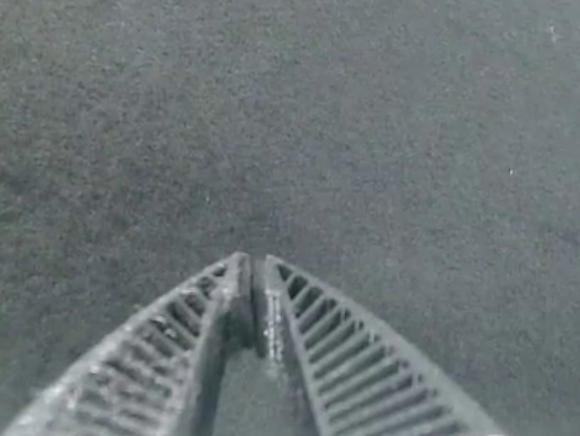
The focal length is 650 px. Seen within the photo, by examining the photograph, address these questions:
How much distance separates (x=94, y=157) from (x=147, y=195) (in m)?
0.020

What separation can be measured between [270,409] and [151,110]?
0.096 meters

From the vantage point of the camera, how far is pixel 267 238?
191 mm

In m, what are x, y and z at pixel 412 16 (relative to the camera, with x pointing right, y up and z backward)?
(0.047, 0.077, -0.241)

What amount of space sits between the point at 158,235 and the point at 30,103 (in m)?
0.058

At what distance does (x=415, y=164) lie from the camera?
21.2 cm

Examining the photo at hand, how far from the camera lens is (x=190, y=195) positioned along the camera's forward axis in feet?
0.631

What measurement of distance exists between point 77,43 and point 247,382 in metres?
0.120

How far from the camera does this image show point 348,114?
0.216 metres

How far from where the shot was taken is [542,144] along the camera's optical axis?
0.741ft

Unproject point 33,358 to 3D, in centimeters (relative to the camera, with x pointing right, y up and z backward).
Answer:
(-6.4, -3.5, -16.7)

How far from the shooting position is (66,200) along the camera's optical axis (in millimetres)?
185

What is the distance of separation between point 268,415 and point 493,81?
14.3 cm

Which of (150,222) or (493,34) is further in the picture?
(493,34)

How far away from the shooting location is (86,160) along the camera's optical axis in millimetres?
191

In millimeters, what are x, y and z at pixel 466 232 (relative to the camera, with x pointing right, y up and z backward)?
(56, -5, -205)

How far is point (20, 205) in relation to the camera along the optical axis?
0.596ft

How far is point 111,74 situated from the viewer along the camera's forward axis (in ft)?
0.673

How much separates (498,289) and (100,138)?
12.9 cm
